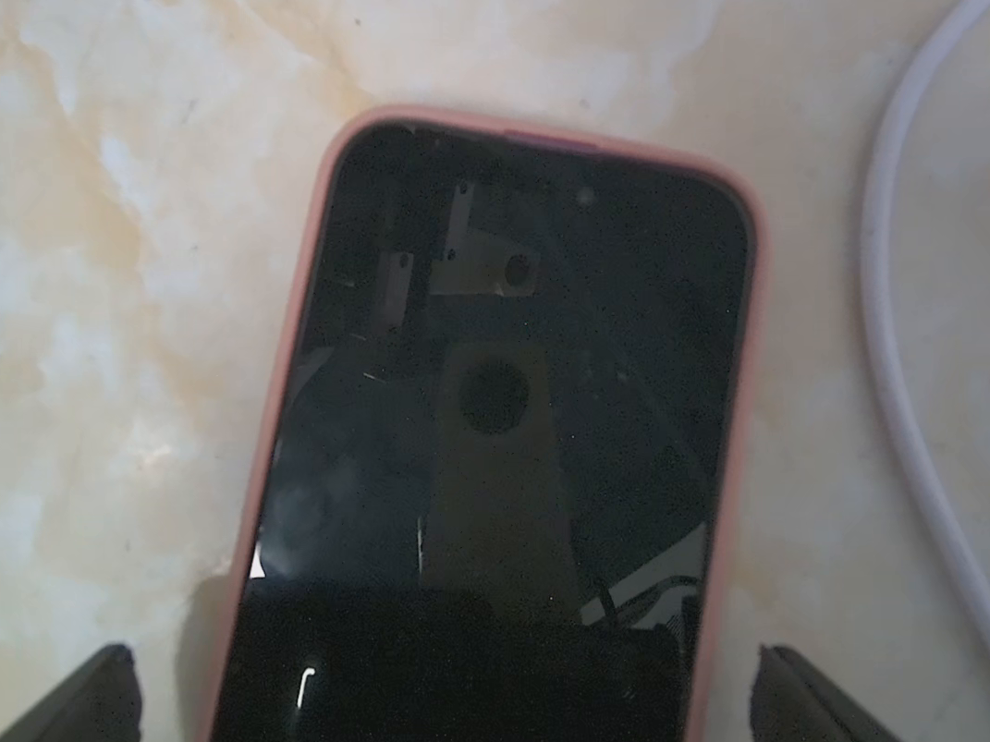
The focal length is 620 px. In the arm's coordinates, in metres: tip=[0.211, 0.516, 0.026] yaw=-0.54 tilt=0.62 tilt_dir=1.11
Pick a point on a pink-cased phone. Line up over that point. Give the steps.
Pink-cased phone: pixel (474, 123)
Spot straight below the gripper: (483, 649)
Offset right in the image: about -0.001 m
Offset up in the image: about 0.082 m
Image right, in the arm's axes = (cos(yaw), sin(yaw)) = (cos(-0.54), sin(-0.54)) = (0.858, -0.514)
Image up, in the arm's axes = (-sin(yaw), cos(yaw)) = (0.514, 0.858)
Move = offset right * image right + offset up * image up = -0.001 * (0.858, -0.514) + 0.082 * (0.514, 0.858) = (0.041, 0.071) m
Goal = tip + move = (0.211, 0.516) + (0.041, 0.071) = (0.252, 0.587) m
Length of the move = sqrt(0.041^2 + 0.071^2) = 0.082 m
Lined up already (within 0.02 m)? 0.082 >= 0.02, so no
